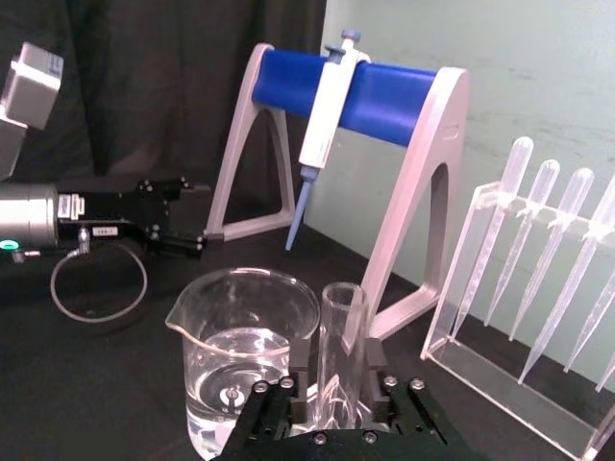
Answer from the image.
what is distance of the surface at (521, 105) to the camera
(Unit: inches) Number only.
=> 25
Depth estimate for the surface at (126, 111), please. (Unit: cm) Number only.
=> 73
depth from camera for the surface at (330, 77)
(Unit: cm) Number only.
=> 37
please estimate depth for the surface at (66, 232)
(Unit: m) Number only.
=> 0.34
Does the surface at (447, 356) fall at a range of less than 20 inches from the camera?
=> yep
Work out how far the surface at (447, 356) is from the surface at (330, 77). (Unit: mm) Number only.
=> 305
